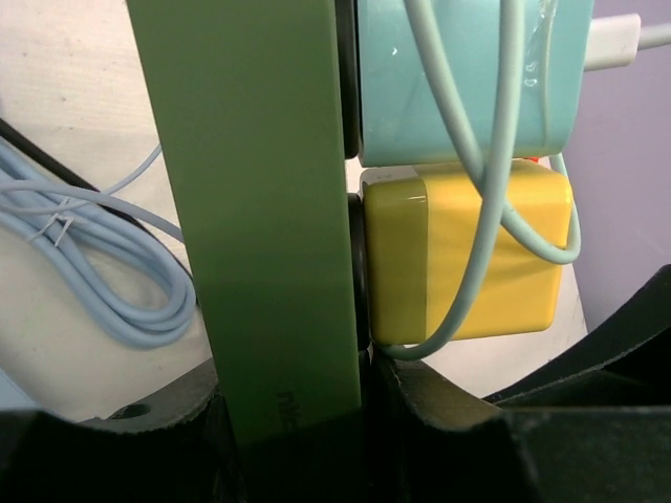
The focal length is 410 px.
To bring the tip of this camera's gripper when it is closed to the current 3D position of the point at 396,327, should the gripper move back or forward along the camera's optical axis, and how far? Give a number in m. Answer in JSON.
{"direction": "back", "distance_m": 0.057}

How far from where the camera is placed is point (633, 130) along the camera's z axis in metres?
0.627

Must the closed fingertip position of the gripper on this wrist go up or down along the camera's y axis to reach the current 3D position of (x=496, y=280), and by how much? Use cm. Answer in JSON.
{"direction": "up", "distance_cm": 1.9}

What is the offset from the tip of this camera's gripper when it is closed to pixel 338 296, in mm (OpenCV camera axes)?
(7, -17, -74)

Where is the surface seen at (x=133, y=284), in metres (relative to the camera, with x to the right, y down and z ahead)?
(-0.125, 0.018, 0.243)

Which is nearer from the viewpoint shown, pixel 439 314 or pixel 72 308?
pixel 439 314

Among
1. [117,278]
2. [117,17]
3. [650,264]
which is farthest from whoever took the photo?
[650,264]

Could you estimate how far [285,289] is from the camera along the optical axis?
0.237 ft

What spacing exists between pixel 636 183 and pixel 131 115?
2.309 feet

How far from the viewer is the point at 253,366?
77 millimetres

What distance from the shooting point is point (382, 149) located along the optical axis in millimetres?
77

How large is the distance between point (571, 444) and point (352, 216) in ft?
0.196

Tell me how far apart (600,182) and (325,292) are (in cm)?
74.6

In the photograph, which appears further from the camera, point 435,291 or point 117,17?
point 117,17

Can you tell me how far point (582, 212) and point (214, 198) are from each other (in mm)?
766

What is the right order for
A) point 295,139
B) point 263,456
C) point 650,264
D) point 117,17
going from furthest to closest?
point 650,264 → point 117,17 → point 263,456 → point 295,139

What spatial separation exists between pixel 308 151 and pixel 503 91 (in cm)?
3.2

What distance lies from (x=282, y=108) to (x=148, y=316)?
8.00 inches

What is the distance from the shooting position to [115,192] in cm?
24.5

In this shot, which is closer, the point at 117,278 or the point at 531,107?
the point at 531,107

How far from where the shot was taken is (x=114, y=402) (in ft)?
0.744

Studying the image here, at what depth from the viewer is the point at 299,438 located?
0.276ft

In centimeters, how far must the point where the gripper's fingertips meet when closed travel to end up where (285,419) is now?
6.7

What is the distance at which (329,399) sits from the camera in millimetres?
82

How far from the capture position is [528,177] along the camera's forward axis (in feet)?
0.283

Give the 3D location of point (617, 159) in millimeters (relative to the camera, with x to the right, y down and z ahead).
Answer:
(441, -153, 648)

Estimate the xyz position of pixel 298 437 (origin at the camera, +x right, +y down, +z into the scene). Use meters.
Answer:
(-0.009, 0.038, 0.084)
